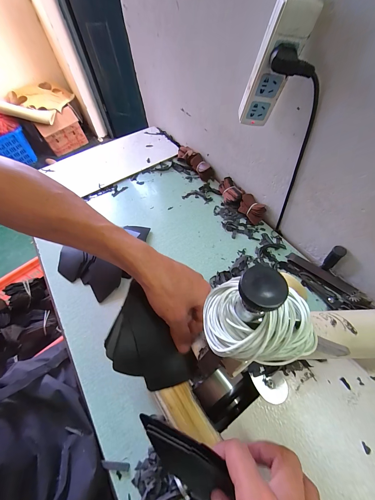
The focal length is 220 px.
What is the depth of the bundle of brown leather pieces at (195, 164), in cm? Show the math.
Endpoints: (179, 147), (214, 178)
Physical size ≈ 15.4 cm
Apparent size = √((214 - 179)² + (178 - 147)²) = 47 px
Distance from the camera = focal length × physical size / apparent size = 220 × 15.4 / 47 = 72.1 cm
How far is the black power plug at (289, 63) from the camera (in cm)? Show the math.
Endpoints: (270, 66), (314, 67)
Physical size ≈ 6.5 cm
Apparent size = √((314 - 270)² + (67 - 66)²) = 44 px
Distance from the camera = focal length × physical size / apparent size = 220 × 6.5 / 44 = 32.5 cm
